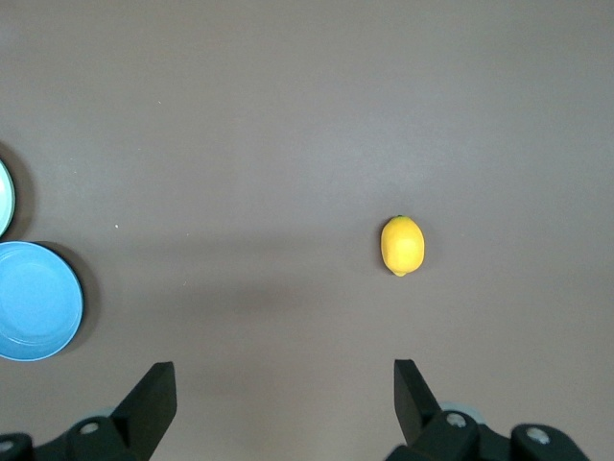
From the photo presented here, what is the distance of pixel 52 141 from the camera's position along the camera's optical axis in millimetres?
594

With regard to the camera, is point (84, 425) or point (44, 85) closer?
point (84, 425)

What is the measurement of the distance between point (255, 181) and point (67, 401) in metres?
0.50

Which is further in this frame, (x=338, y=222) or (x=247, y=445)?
(x=247, y=445)

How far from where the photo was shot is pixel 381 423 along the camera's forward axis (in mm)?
627

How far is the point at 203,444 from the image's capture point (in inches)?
25.15

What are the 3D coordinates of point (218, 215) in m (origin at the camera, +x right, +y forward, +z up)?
(-0.147, 0.599, 0.026)

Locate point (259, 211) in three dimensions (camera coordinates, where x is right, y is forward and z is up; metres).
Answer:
(-0.080, 0.596, 0.032)

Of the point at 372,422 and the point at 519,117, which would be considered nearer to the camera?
the point at 519,117

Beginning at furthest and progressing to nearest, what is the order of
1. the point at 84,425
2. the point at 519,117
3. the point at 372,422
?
1. the point at 372,422
2. the point at 519,117
3. the point at 84,425

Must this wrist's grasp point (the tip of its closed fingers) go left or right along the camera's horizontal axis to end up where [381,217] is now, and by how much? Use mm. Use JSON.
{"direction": "right", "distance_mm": 125}

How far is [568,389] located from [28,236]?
933mm

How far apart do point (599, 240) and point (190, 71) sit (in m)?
0.70

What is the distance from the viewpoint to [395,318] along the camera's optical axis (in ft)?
2.00

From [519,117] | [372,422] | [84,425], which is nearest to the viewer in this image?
[84,425]

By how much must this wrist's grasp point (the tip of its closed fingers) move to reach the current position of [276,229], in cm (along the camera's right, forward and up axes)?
(-4.2, 43.5, 6.5)

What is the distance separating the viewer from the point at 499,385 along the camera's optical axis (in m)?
0.61

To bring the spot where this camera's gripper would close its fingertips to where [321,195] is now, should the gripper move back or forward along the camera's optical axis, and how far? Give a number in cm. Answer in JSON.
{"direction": "forward", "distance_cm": 42.8}

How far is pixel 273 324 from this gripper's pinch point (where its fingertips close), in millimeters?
462

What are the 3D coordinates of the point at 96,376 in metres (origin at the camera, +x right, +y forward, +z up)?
(-0.365, 0.631, -0.249)

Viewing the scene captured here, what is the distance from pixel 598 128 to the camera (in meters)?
0.57

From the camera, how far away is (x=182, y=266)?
60.8 centimetres

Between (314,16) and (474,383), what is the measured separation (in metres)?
0.64

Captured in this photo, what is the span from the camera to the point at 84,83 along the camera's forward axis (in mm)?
583

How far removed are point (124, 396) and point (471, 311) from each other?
0.60 m

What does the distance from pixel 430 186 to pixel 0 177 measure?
676mm

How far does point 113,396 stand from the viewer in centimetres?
63.4
